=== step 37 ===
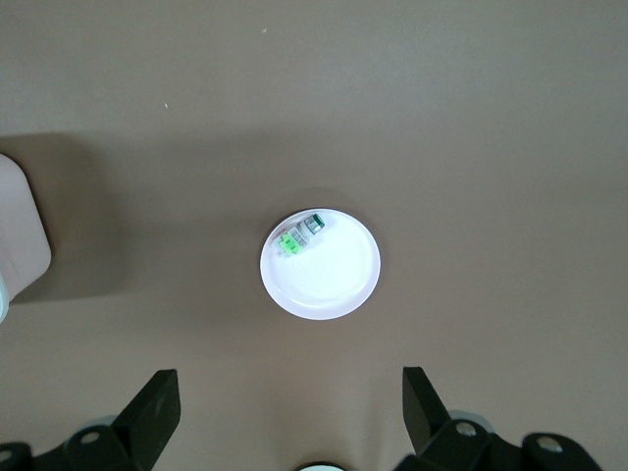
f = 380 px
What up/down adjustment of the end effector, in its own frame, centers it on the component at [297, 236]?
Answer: up 1.4 centimetres
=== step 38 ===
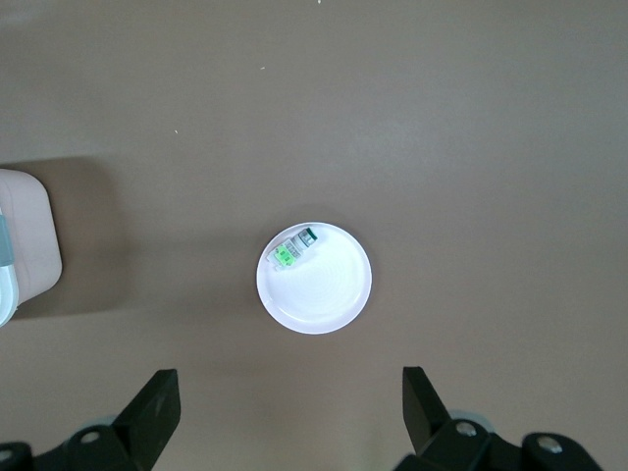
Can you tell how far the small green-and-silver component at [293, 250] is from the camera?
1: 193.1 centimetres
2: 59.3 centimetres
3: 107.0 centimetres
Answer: 2
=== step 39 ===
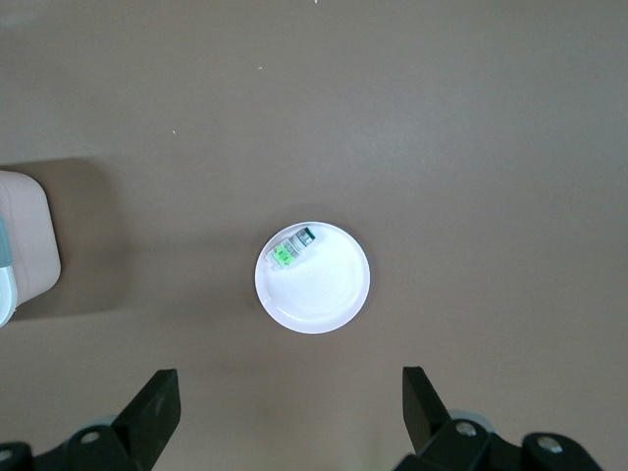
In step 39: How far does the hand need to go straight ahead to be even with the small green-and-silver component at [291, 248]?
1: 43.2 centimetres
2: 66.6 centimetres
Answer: 1
